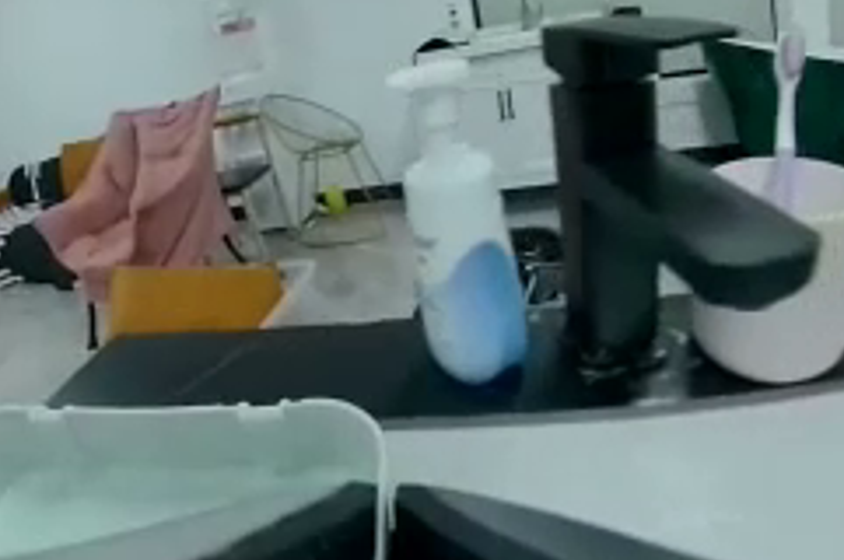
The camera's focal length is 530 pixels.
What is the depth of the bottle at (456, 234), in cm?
26.7
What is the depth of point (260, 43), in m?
2.688
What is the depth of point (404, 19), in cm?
255.8
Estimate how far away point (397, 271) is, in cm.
215.6
